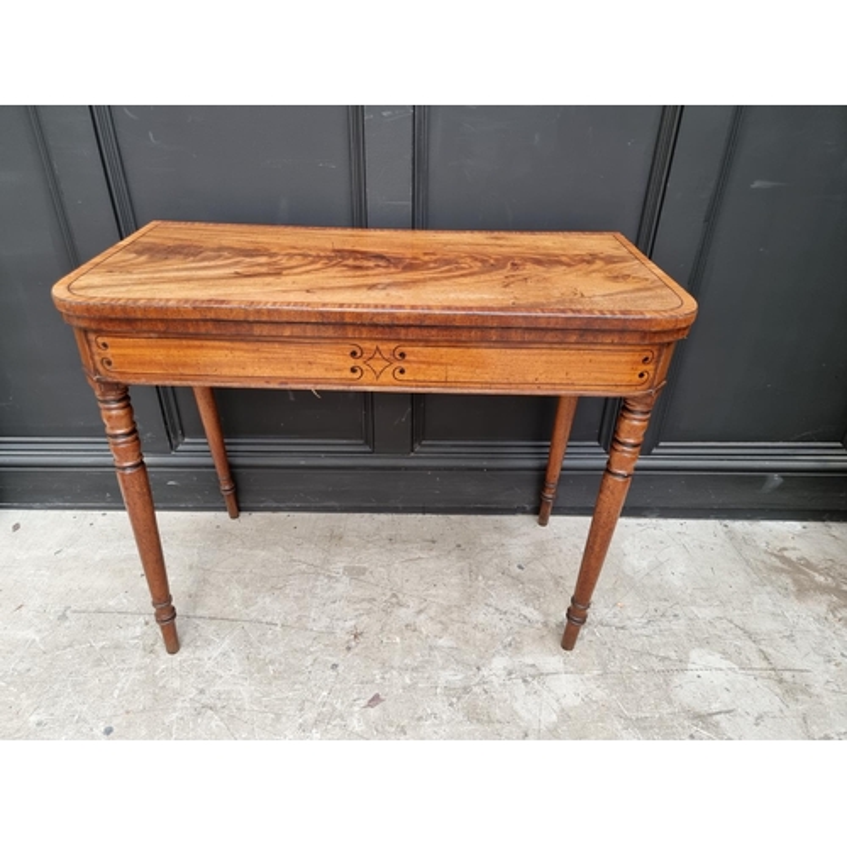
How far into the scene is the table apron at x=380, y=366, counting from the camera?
1133 millimeters.
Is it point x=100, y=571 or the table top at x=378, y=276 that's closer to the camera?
The table top at x=378, y=276.
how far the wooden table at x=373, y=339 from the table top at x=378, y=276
123 millimeters.
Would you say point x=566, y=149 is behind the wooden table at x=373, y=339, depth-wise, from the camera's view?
Yes.
